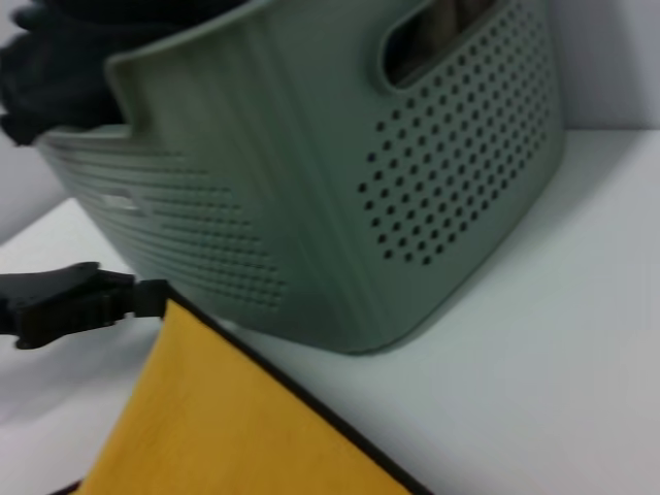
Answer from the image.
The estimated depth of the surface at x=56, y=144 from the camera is 376 mm.
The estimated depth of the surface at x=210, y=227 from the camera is 332 mm.
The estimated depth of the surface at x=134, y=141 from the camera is 300 mm.
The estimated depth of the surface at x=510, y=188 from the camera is 389 mm.
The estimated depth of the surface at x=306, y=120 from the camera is 268 mm.
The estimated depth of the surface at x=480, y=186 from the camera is 365 mm.
